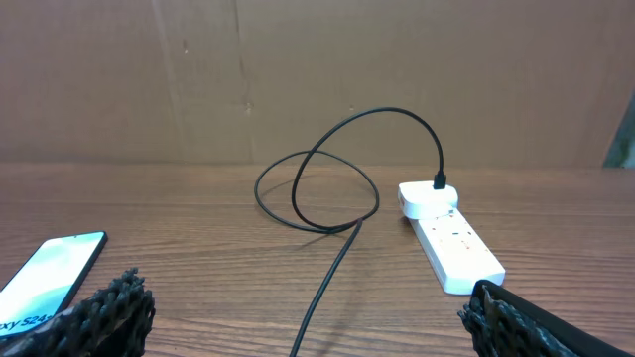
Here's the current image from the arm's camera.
[request] Current distance from fingertips to the phone near 41,289?
[reply] 15.3 inches.
